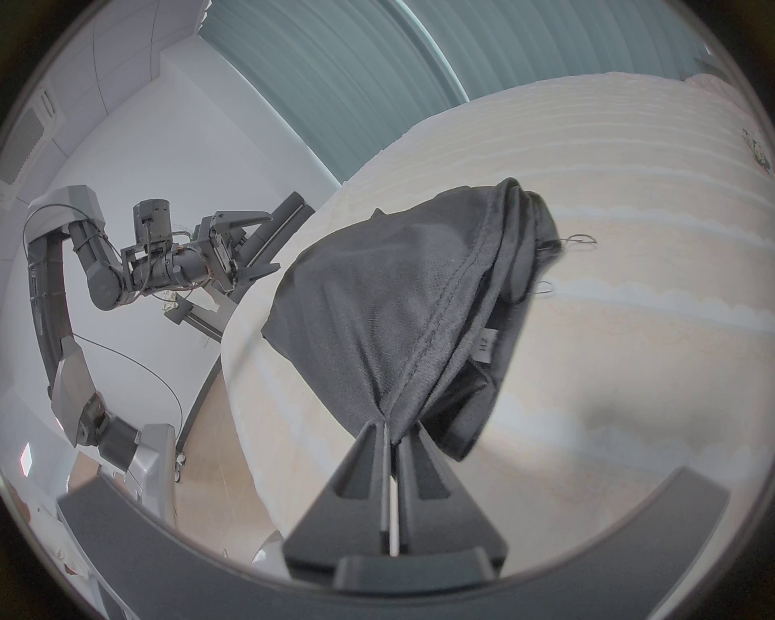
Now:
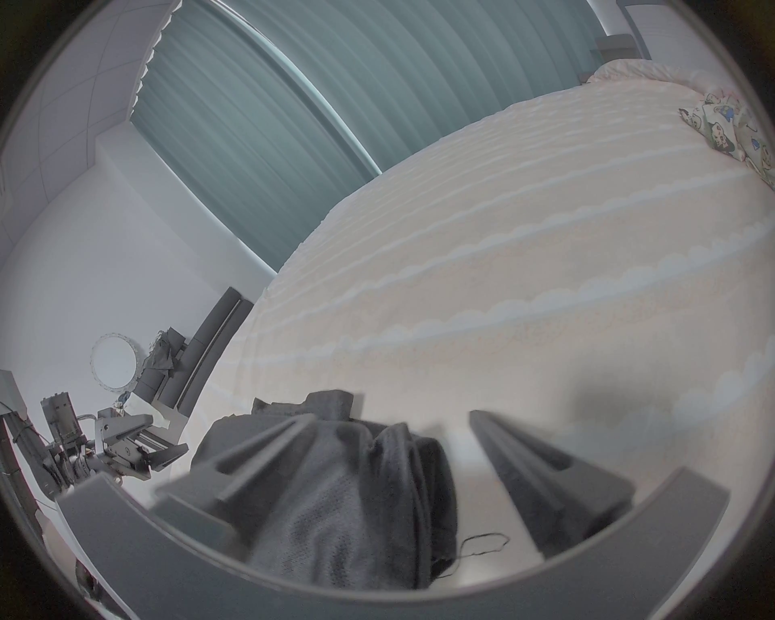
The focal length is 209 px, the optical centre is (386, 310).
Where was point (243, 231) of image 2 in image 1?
[314, 140]
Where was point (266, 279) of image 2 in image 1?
[331, 188]
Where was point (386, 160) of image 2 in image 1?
[477, 91]
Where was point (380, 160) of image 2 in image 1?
[471, 90]
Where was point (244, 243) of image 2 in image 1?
[314, 152]
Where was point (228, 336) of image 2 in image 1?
[287, 237]
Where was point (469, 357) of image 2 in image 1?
[557, 179]
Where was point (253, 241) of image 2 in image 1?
[323, 151]
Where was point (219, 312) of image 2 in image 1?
[281, 213]
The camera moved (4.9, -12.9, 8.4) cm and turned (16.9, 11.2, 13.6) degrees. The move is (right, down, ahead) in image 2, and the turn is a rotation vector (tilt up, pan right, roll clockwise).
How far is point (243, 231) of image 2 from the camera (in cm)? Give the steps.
In image 1: (314, 140)
Lens distortion: too large to triangulate
Depth ≈ 176.4 cm
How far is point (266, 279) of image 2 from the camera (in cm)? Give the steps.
In image 1: (331, 188)
Lens distortion: too large to triangulate
Depth ≈ 207.7 cm
